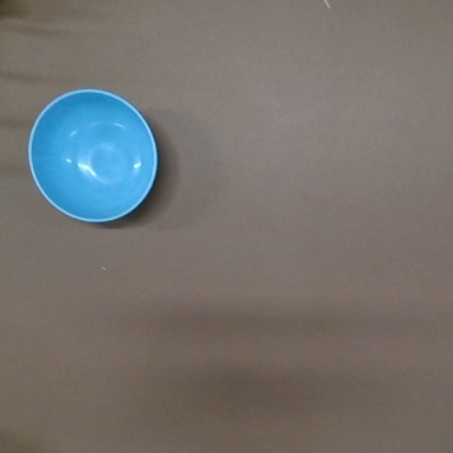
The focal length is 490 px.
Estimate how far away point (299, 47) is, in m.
0.537
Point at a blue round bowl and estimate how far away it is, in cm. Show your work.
Position in the image: (92, 146)
Opposite edges: (92, 89), (92, 222)
Size in pixels = 222 − 89 = 133 px
Real size ≈ 13.8 cm
Depth = focal length × real size ÷ size in pixels = 490 × 13.8 ÷ 133 = 50.8 cm
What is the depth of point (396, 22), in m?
0.532
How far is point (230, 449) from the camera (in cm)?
61.6
